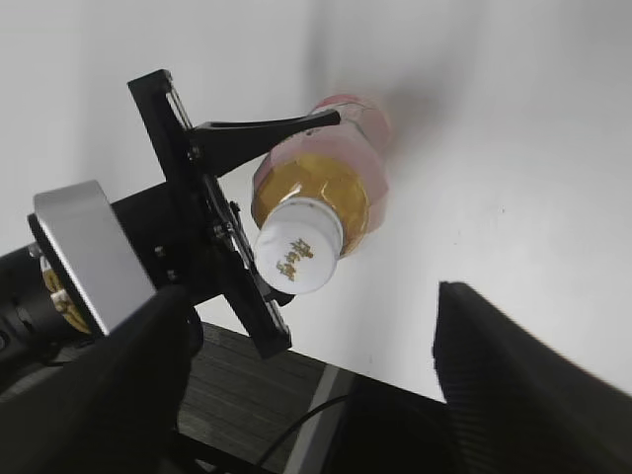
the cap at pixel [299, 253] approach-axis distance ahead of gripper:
4.8 cm.
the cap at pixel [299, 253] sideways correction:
0.4 cm to the left.
